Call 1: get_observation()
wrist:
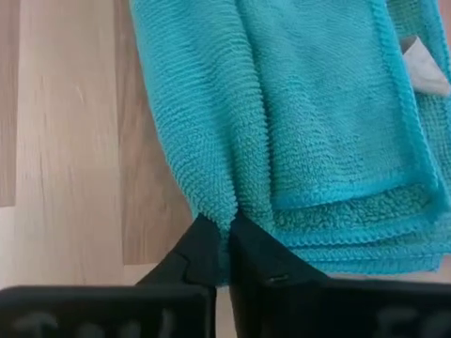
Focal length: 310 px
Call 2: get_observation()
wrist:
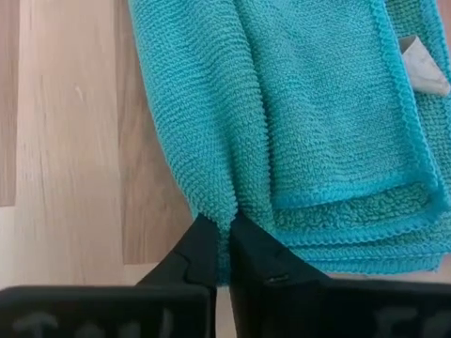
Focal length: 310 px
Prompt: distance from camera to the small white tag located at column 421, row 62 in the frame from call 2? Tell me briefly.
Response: I'd say 11.1cm.

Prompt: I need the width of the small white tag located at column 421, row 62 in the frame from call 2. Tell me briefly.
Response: Roughly 1.1cm.

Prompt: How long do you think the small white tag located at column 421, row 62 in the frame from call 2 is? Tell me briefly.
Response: It's 2.4cm long.

